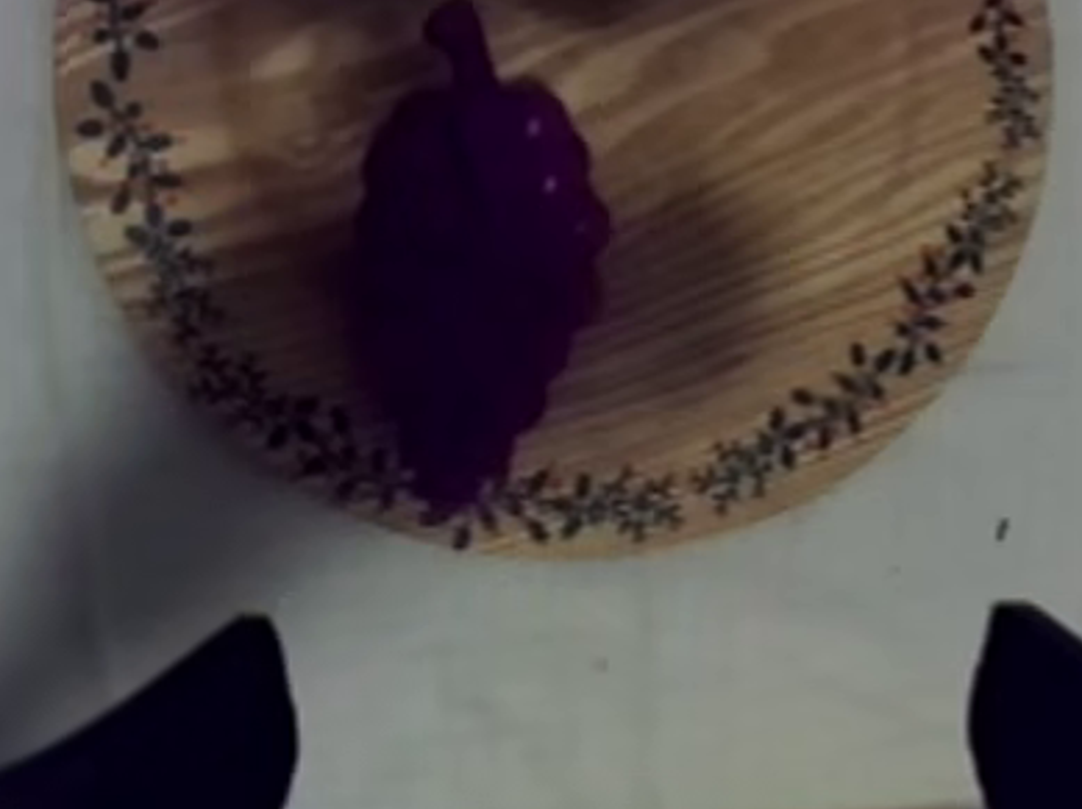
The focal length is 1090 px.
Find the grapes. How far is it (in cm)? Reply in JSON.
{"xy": [479, 246], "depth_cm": 25.3}
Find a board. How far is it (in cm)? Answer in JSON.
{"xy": [796, 132], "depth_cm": 31.4}
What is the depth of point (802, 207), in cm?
31.8
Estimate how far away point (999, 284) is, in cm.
33.2
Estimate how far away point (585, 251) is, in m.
0.262
